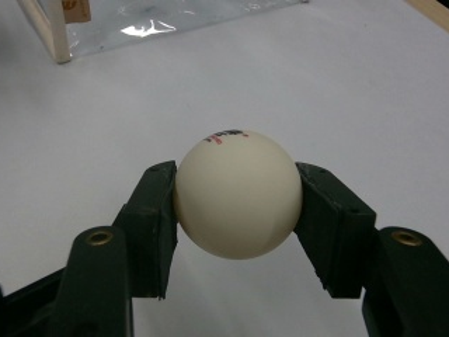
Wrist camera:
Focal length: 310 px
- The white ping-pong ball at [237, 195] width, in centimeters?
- Best guess: 3.2 cm.
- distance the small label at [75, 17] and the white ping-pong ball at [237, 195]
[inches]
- approx 7.6 in
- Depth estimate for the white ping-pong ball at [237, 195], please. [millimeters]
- It's roughly 68 mm from the lens.
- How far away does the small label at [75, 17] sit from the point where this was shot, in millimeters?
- Close to 200 mm.
